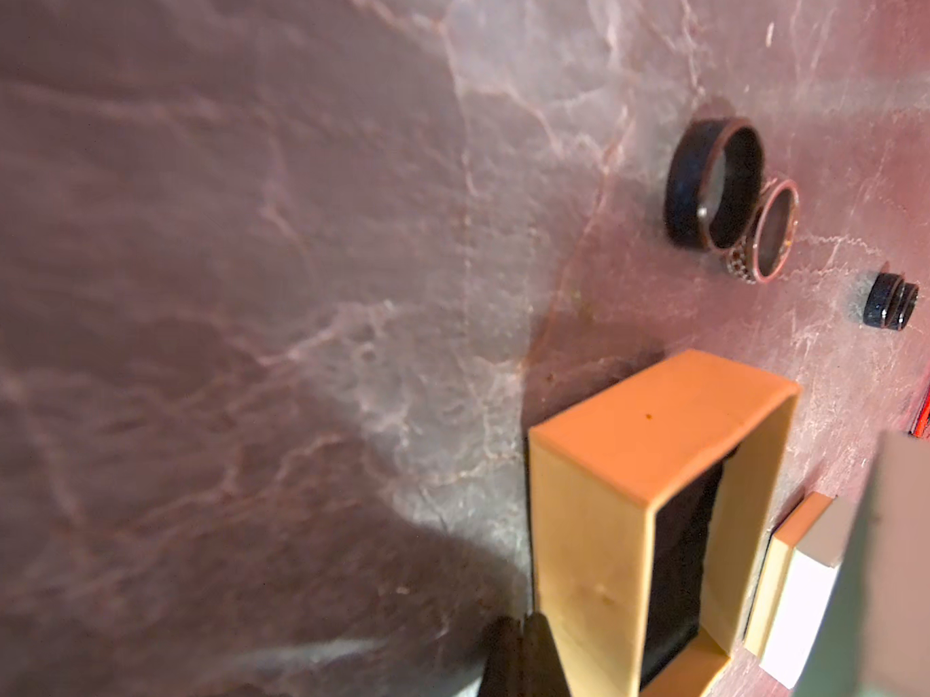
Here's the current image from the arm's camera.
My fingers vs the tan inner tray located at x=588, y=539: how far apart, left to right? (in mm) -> Close to 11 millimetres to the right.
